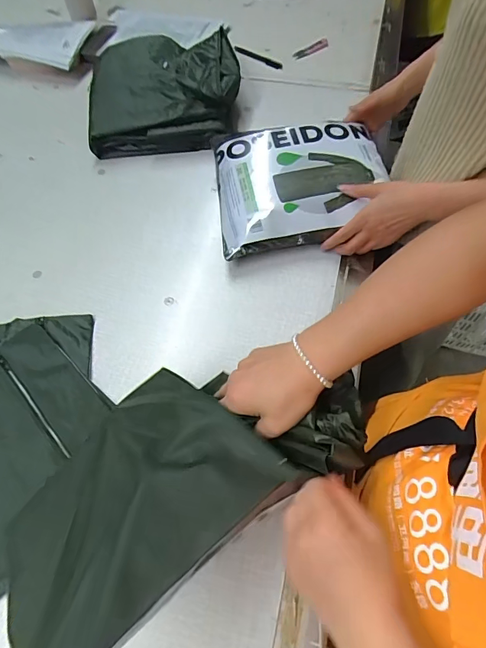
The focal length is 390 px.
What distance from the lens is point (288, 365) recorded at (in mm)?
343

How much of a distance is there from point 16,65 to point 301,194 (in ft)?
2.65

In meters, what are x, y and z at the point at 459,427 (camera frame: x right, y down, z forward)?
(0.188, 0.089, 0.339)

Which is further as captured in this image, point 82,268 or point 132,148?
point 132,148

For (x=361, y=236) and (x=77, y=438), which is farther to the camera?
(x=361, y=236)

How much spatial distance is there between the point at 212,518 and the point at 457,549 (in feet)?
0.54

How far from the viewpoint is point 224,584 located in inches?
15.99

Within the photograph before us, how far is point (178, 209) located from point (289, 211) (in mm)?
203

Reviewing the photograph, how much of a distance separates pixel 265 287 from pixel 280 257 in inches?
2.20

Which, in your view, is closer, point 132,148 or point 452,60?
point 452,60

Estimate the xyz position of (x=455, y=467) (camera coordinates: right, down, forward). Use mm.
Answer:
(173, 117, 319)

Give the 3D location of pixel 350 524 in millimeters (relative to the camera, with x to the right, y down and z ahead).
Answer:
(79, 147, 287)

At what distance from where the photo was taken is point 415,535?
1.031ft

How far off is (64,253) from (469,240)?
22.77 inches

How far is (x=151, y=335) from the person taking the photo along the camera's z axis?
22.14 inches

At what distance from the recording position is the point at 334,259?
1.990ft

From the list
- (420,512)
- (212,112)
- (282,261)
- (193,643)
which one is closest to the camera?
(420,512)

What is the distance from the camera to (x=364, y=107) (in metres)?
0.66

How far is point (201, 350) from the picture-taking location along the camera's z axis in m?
0.54

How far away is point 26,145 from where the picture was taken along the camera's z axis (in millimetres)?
765

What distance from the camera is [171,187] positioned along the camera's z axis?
69.6 centimetres

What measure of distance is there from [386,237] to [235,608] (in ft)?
1.62

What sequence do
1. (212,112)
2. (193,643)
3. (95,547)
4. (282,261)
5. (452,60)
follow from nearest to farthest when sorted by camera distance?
(95,547) < (193,643) < (452,60) < (282,261) < (212,112)
